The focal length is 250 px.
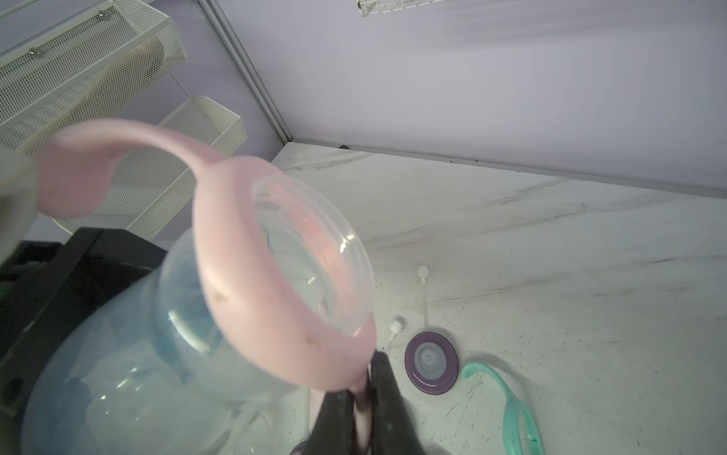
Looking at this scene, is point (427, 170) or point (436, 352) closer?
point (436, 352)

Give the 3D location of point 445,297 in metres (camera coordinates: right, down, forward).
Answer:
(0.131, 0.106, 0.383)

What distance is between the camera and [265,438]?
1.152ft

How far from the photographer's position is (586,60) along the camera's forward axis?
335 millimetres

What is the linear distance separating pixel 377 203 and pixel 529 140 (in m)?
0.29

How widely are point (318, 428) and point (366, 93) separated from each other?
1.880 feet

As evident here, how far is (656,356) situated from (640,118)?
288 millimetres

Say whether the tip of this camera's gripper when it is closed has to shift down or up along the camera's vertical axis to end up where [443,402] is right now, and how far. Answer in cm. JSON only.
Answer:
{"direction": "down", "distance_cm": 15.8}

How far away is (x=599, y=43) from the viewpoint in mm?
316

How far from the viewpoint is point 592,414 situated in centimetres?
27.1

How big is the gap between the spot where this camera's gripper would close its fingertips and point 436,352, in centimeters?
28.5

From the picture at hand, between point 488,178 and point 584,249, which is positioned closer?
point 584,249

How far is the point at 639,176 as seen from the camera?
406mm

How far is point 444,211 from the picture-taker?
0.47m

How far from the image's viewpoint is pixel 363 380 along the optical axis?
0.239 ft

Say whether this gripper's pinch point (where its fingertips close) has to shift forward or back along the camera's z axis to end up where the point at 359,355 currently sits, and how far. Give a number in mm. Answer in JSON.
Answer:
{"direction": "back", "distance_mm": 23}

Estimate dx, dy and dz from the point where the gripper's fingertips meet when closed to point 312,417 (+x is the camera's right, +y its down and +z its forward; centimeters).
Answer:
(-6.5, 19.8, 25.3)

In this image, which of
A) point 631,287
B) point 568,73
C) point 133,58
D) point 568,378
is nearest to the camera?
point 568,378

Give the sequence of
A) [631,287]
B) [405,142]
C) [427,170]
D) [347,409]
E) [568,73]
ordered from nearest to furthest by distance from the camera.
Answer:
[347,409] → [631,287] → [568,73] → [427,170] → [405,142]

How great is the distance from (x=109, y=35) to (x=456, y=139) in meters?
0.65

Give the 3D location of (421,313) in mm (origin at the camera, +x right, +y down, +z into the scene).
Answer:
(94, 127, 382)

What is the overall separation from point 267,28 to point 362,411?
26.74 inches

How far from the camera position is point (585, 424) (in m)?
0.27

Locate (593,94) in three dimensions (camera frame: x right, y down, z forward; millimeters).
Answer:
(331, -167, 358)

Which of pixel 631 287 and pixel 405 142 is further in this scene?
pixel 405 142

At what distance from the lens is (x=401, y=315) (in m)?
0.39

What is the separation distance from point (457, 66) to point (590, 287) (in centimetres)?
35.8
